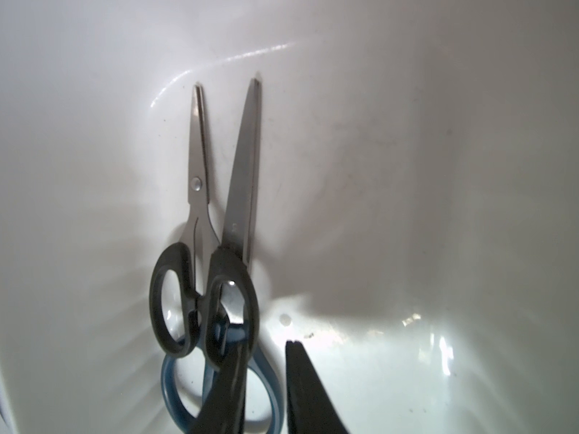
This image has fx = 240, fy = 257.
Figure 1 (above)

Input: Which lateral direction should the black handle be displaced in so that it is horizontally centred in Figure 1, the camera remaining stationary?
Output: right
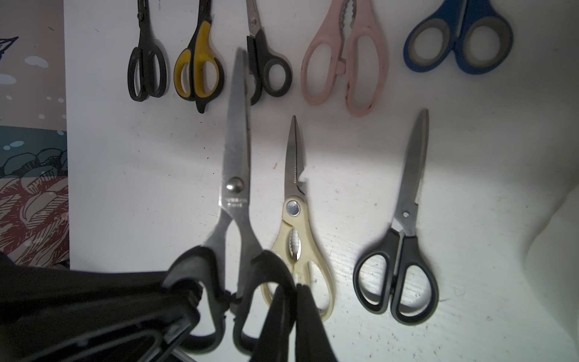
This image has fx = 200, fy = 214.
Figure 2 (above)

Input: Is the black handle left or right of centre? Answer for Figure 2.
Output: right
